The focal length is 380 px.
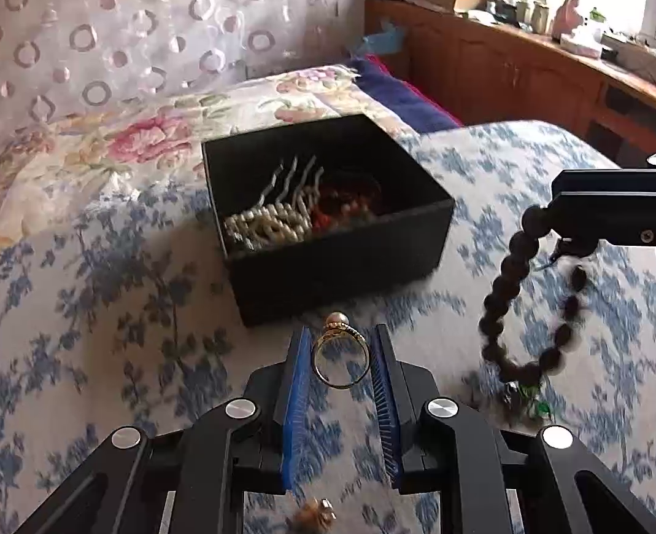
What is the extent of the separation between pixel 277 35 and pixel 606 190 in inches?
83.10

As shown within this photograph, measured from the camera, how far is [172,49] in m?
1.602

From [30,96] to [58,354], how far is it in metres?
2.022

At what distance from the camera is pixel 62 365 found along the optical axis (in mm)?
184

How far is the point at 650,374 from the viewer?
0.558ft

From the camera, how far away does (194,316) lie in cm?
21.4

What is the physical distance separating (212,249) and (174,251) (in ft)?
0.094

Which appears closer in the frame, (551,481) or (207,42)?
(551,481)

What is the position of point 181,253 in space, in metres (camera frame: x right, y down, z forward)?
(-0.103, -0.008, 0.251)

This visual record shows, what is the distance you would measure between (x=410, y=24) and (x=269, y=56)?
79.4 centimetres

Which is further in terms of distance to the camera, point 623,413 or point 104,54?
point 104,54

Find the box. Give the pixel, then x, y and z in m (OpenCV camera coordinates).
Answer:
(326,217), at (-0.001, -0.032, 0.246)

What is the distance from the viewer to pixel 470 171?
32.2cm

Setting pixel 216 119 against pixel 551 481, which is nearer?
pixel 551 481

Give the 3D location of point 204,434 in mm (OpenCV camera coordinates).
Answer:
(-26, 35, 71)

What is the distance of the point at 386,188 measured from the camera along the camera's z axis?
0.262m

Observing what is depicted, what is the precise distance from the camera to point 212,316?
0.704ft

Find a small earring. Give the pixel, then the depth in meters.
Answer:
(312,517), 0.138 meters

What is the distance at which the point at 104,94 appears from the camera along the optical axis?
1.575m
